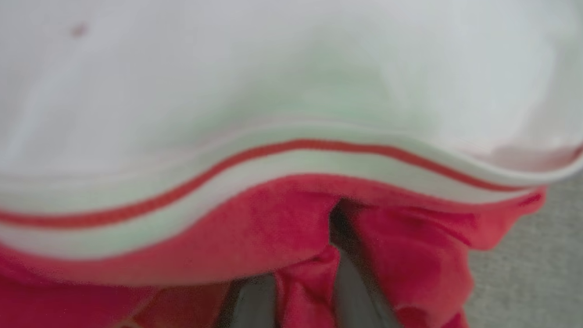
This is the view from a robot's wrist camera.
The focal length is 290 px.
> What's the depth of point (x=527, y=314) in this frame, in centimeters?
9.5 cm
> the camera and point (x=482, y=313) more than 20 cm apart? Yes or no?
No
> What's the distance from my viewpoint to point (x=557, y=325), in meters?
0.095 m
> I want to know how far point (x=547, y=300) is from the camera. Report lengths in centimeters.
9.5 cm
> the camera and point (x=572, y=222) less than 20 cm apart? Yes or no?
Yes
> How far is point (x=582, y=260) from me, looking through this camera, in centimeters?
9.4 cm
